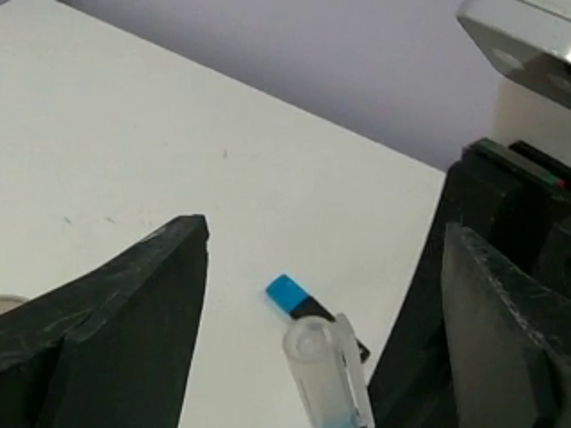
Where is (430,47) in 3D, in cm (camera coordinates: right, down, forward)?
(16.2, -18.5, 75.8)

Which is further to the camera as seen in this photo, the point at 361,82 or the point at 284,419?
the point at 361,82

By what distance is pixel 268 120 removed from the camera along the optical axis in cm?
80.9

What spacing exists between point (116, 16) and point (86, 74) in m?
0.166

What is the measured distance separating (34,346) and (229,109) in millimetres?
743

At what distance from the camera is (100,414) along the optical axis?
0.312ft

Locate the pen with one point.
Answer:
(327, 412)

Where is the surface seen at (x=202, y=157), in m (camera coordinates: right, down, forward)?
(-0.086, -0.060, 0.747)

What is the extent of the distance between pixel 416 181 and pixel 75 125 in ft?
1.218

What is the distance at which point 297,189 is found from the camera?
73.7 centimetres

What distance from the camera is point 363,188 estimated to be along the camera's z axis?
0.757 meters

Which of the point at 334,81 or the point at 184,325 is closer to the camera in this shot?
the point at 184,325

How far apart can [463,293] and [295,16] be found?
73.7 cm

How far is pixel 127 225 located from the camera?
0.665 m

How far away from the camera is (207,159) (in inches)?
29.34

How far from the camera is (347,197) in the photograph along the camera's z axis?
0.741 m

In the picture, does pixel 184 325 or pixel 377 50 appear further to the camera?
pixel 377 50

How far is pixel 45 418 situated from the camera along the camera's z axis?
7.8 centimetres
